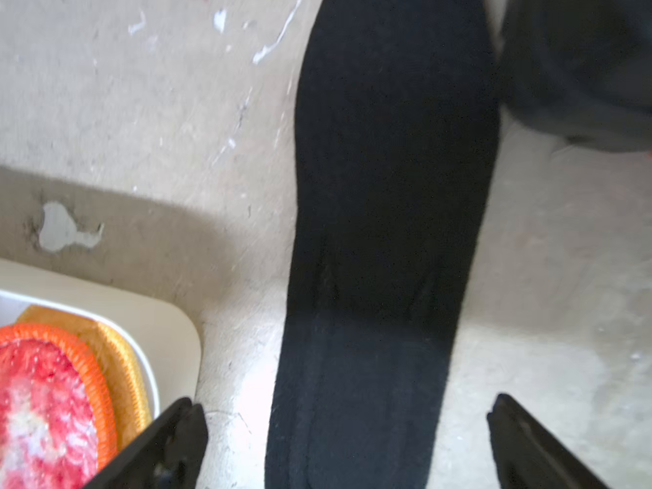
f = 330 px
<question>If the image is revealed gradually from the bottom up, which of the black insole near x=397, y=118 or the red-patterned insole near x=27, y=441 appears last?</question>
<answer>the black insole</answer>
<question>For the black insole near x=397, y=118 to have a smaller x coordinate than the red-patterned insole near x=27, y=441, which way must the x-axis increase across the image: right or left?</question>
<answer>left</answer>
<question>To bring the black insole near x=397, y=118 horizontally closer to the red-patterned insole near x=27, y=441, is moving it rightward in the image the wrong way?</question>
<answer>yes</answer>
